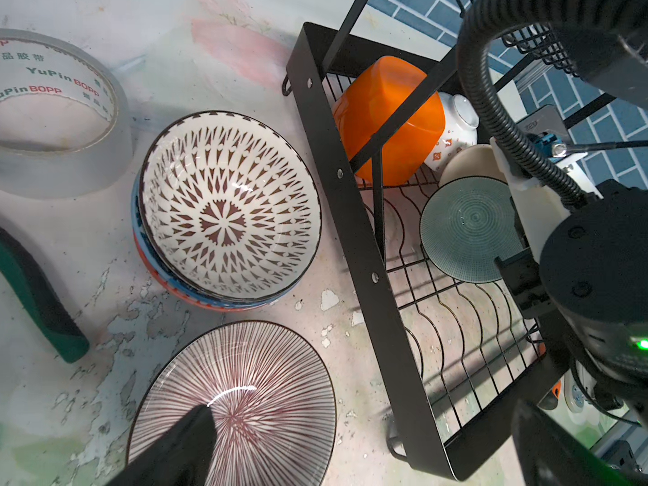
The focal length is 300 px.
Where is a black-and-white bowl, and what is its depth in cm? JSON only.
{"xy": [225, 211], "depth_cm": 23.0}
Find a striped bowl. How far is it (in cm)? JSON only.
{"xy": [257, 390], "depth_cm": 23.0}
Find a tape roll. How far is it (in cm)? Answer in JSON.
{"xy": [31, 116], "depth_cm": 22.3}
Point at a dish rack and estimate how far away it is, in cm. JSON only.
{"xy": [356, 224], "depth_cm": 27.3}
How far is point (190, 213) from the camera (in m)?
0.211
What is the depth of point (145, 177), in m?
0.160
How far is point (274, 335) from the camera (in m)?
0.212
